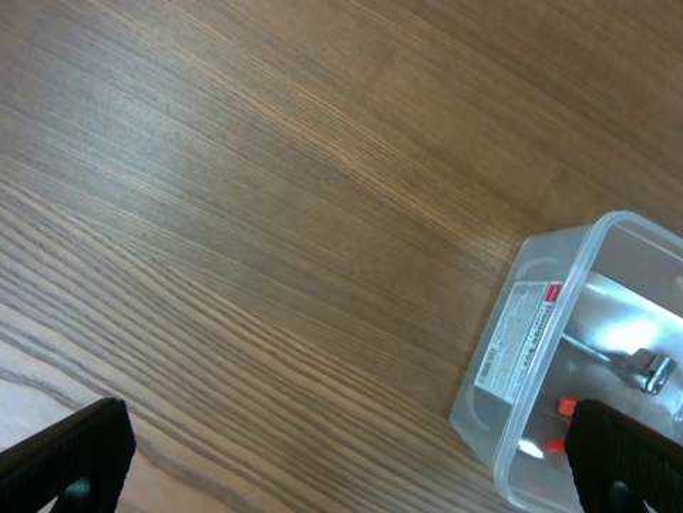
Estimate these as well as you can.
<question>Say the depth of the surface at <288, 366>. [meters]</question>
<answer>0.33 meters or so.</answer>
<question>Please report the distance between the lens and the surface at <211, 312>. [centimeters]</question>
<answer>Roughly 32 centimeters.</answer>
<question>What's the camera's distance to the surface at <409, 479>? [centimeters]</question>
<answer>Roughly 34 centimeters.</answer>
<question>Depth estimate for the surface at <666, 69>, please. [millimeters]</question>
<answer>It's roughly 385 millimeters from the lens.</answer>
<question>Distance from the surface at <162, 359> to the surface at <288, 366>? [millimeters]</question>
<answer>Looks like 85 millimeters.</answer>
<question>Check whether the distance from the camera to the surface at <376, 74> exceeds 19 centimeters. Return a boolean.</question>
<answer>True</answer>
